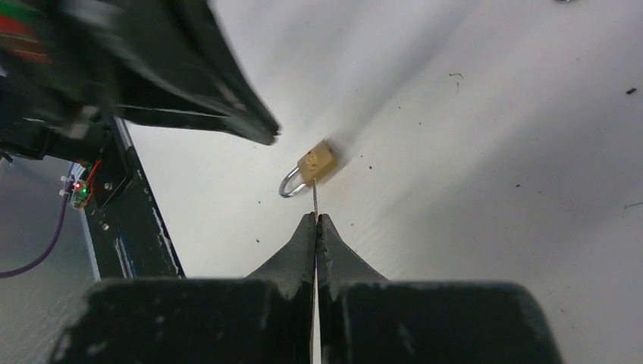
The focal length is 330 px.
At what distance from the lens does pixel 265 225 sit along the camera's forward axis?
30.0 cm

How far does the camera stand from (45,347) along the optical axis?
426 millimetres

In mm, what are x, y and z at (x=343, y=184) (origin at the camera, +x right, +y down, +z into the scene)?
(20, 1, 269)

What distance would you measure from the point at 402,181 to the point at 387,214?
0.027m

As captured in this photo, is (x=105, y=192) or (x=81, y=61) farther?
(x=105, y=192)

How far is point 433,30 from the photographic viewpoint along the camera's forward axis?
263mm

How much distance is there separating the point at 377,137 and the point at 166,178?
10.45 inches

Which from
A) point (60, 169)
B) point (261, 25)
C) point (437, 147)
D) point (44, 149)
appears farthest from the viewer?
point (60, 169)

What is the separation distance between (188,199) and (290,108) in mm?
155

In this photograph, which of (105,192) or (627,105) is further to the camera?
(105,192)

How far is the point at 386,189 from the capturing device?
250 mm

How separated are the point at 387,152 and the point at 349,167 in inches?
1.35

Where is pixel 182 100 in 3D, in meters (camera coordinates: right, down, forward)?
(-0.064, -0.039, 0.153)

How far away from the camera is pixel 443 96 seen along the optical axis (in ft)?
0.804

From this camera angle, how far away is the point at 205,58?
124 mm

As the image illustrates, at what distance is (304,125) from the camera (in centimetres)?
30.5

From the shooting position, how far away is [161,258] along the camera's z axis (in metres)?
0.359
